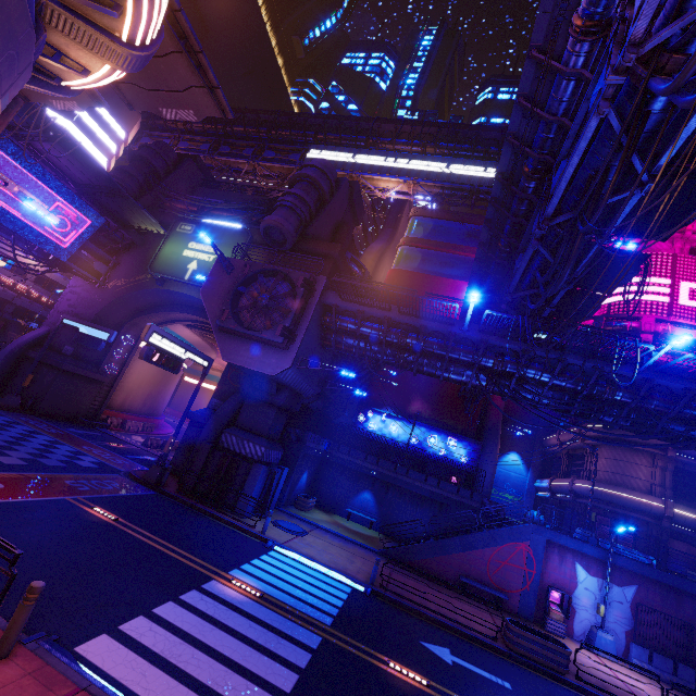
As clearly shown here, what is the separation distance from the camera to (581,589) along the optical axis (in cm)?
1850

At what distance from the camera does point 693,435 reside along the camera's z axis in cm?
1473

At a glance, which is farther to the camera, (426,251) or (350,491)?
(426,251)

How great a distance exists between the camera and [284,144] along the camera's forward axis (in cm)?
5381

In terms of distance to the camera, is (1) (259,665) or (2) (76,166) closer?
(1) (259,665)

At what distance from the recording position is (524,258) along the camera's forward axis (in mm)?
13664

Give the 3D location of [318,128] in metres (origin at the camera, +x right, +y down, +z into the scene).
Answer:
(-4.40, -32.23, 51.19)

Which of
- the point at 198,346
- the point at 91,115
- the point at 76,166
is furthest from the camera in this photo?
the point at 91,115

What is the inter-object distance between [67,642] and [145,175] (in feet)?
112

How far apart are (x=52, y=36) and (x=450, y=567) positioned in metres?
24.4

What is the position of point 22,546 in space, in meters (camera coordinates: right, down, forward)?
(-8.52, 5.19, 9.10)

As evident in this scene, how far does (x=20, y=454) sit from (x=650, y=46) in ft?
83.2

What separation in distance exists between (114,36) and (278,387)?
17357mm

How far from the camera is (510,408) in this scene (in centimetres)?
4025

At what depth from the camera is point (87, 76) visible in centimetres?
518

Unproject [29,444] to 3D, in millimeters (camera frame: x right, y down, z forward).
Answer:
(-16539, 5004, 18094)

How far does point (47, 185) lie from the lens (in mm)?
22672

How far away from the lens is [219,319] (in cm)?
1984

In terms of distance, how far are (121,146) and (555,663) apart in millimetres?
68676

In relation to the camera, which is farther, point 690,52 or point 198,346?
point 198,346

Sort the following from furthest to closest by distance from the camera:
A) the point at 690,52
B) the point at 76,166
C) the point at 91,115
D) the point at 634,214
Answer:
1. the point at 91,115
2. the point at 76,166
3. the point at 634,214
4. the point at 690,52

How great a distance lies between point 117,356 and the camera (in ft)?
102

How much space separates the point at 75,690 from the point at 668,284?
38.0m
